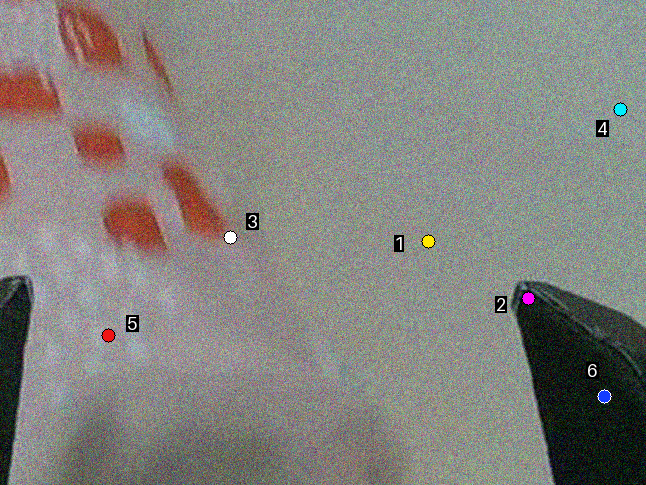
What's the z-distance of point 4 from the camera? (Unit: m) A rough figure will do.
0.44
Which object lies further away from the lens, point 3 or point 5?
point 3
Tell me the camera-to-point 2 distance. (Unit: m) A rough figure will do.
0.12
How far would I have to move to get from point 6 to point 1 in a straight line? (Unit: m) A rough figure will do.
0.32
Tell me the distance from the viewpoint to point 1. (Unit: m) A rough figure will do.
0.42
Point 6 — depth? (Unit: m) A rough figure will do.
0.10
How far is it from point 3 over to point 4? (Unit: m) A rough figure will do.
0.24
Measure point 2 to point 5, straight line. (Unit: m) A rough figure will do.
0.14
